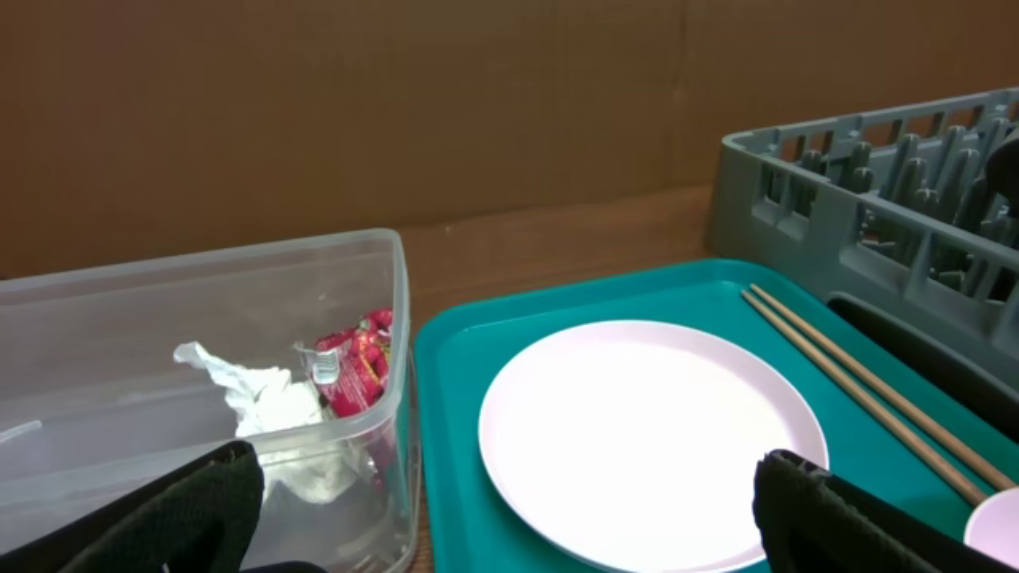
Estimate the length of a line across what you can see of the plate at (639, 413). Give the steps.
Physical size ≈ 18.0 cm
Opposite edges: (481, 446), (825, 446)
Size in pixels = 825 - 481 = 344 px
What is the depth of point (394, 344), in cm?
23.2
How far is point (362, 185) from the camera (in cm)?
58.2
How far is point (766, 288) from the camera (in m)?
0.42
